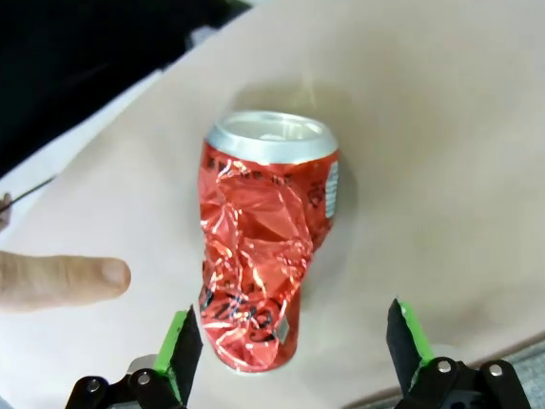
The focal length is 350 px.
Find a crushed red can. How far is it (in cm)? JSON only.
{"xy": [270, 164], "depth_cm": 11.5}
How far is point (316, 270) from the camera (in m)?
0.191
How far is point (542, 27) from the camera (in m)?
0.102
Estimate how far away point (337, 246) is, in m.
0.181
